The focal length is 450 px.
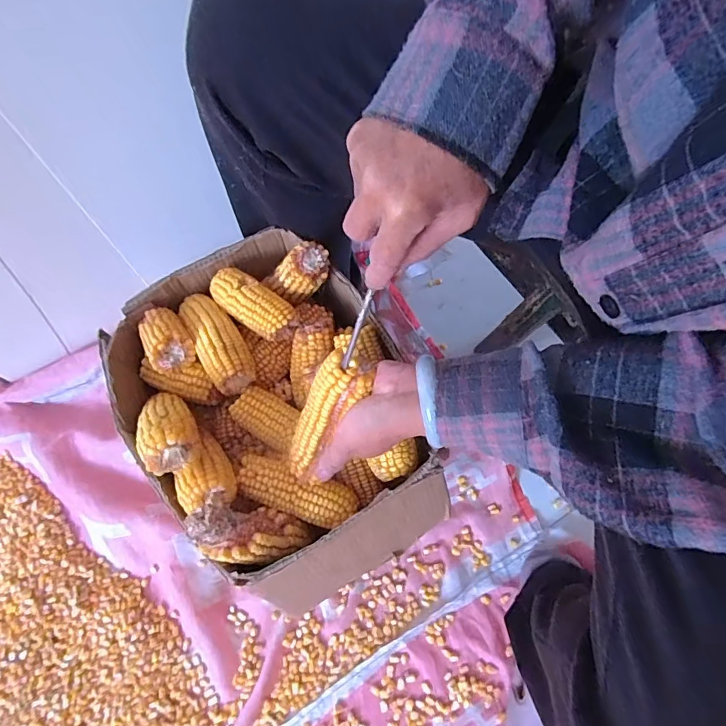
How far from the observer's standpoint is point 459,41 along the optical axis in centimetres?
20.9

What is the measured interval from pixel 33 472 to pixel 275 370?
436mm

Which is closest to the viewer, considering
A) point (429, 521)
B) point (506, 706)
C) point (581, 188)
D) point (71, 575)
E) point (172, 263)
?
point (581, 188)

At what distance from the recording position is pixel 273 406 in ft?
1.54

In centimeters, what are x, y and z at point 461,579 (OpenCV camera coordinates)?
(13.4, 29.3, 60.4)

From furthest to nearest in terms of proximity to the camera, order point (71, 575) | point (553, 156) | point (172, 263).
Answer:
1. point (172, 263)
2. point (71, 575)
3. point (553, 156)

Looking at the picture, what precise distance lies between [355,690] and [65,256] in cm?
67.4

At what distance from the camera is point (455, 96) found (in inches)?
8.39

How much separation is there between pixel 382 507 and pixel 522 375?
17.6 cm

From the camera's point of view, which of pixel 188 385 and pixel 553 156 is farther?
pixel 188 385

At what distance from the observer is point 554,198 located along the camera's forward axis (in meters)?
0.32

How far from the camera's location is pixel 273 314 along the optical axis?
0.47m

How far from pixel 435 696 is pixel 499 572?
16.8cm

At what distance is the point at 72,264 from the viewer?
61.0cm

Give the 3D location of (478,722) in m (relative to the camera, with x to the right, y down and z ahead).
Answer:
(0.140, 0.434, 0.539)

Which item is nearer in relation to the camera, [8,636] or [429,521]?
[429,521]

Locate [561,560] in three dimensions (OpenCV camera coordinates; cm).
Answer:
(25.5, 25.3, 57.2)

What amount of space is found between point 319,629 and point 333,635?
2.0cm

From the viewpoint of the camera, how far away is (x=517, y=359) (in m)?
0.31

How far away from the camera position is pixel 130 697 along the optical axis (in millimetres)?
543

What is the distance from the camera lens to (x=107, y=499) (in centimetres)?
62.3

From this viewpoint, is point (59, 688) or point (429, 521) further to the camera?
point (59, 688)

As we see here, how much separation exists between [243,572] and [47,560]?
405mm
